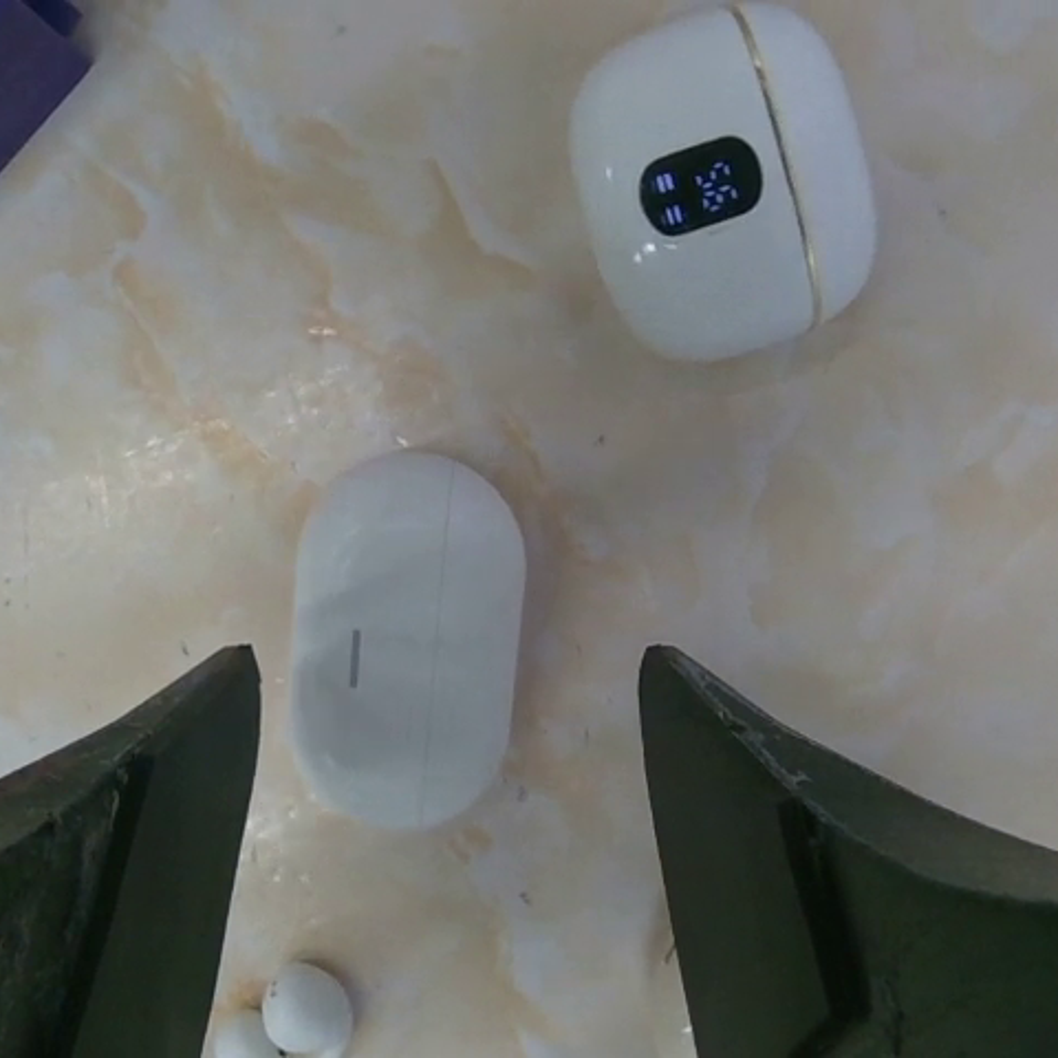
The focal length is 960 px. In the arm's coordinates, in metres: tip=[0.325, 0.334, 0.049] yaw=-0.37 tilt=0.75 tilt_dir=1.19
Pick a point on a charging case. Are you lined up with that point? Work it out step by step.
Charging case: at (717, 144)
Going straight down, the gripper lands at: (449, 645)
Gap right in the picture ≈ 0.040 m
Gap up in the picture ≈ 0.081 m
Picture right, in the arm's axes = (cos(yaw), sin(yaw)) = (cos(-0.37), sin(-0.37)) = (0.932, -0.362)
Picture up, in the arm's axes = (-sin(yaw), cos(yaw)) = (0.362, 0.932)
Move = gap right * picture right + gap up * picture up = 0.040 * (0.932, -0.362) + 0.081 * (0.362, 0.932) = (0.067, 0.061) m
New position = tip + move = (0.325, 0.334) + (0.067, 0.061) = (0.392, 0.395) m
Distance to move = sqrt(0.067^2 + 0.061^2) = 0.091 m
Lined up (within 0.02 m)? 0.091 >= 0.02, so no
